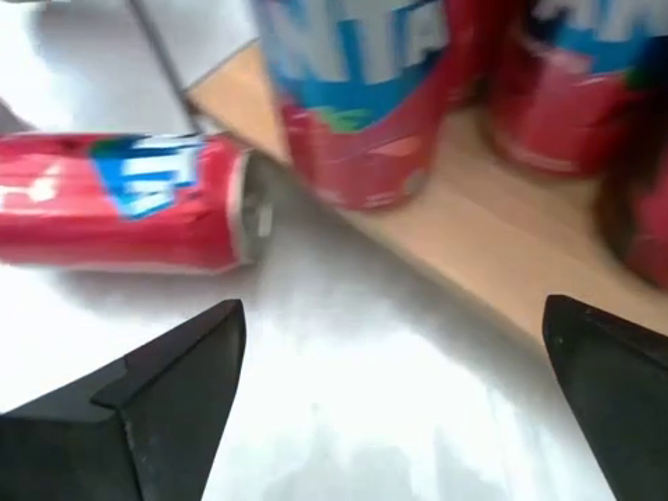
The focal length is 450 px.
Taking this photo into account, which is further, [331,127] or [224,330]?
[331,127]

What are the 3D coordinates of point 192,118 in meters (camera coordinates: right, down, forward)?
(-0.078, -0.072, 0.252)

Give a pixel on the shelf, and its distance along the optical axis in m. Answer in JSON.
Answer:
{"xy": [491, 237], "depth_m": 0.191}

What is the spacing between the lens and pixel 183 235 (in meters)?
0.192

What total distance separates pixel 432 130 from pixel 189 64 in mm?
225

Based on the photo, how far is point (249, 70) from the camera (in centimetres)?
24.7

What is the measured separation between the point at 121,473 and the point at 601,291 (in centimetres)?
17.9

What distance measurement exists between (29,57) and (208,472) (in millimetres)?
365

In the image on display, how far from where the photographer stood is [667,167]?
0.444 ft

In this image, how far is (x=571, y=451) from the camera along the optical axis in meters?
0.190

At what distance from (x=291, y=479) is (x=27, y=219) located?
15.8cm

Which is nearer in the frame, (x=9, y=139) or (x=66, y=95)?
(x=9, y=139)

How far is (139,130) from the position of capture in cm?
29.4

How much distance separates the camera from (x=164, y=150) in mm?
195

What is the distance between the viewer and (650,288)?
0.176m

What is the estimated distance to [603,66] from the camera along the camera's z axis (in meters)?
0.141

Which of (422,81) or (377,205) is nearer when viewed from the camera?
(422,81)

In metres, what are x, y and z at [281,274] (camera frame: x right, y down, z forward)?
(-0.027, 0.013, 0.239)
